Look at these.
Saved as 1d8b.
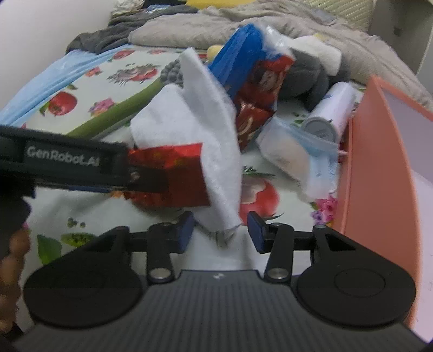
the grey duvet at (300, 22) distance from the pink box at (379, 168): 56.3 cm.
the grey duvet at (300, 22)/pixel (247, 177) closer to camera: Pixel (247, 177).
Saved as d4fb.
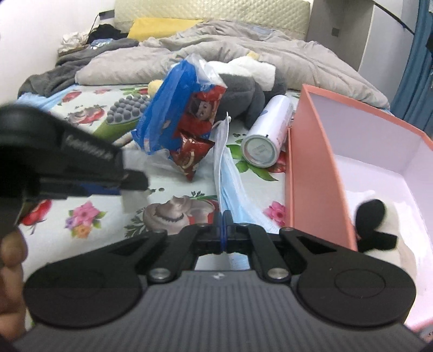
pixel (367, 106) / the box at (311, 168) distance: 22.4 cm.
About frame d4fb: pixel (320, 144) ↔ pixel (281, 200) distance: 11.5 cm.
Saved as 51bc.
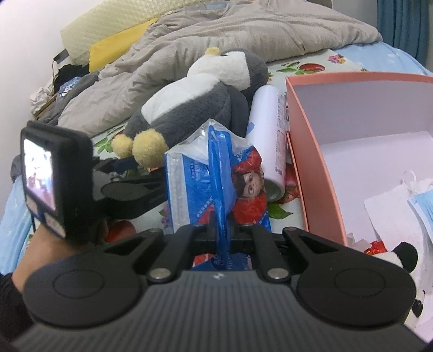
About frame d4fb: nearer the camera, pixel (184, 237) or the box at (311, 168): Pixel (184, 237).
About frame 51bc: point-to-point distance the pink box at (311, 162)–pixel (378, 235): 13.8 cm.
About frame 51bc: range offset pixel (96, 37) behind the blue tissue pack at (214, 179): 104.1 cm.
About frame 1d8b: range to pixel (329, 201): 21.1 cm.
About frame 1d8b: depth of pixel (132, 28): 61.3 cm.
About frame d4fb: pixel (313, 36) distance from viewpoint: 152.2 cm.
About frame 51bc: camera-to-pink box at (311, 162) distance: 15.2 cm.
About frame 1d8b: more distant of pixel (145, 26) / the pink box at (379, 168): Pixel (145, 26).
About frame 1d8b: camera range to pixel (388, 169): 11.1 cm.
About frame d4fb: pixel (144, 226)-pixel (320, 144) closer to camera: Pixel (320, 144).
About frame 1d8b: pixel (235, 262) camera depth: 16.5 cm.
